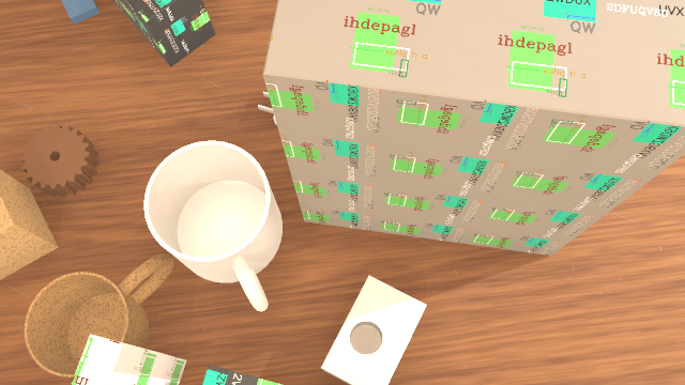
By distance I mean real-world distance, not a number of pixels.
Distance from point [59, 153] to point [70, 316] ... 13.3cm
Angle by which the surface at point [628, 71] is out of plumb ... 90°
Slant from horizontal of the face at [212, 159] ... 90°
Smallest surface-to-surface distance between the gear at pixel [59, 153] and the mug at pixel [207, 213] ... 7.9cm
